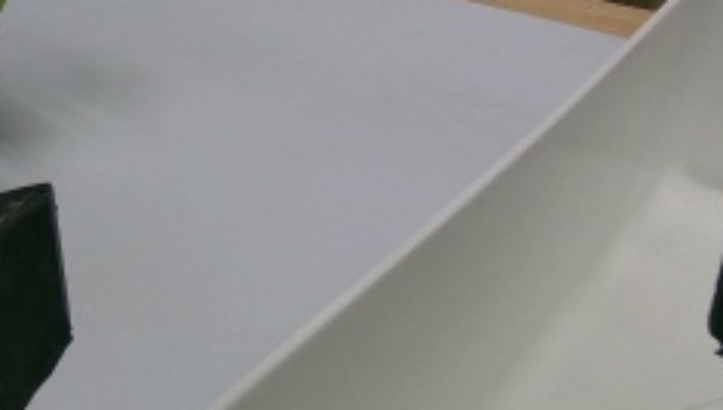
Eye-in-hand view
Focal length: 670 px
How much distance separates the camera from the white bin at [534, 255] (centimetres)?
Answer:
21
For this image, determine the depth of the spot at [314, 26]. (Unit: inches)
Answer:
19
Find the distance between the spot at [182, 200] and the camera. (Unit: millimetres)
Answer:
318
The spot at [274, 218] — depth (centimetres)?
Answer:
30
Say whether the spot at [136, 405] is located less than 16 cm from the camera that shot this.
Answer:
no
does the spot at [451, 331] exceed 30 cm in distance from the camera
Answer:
no
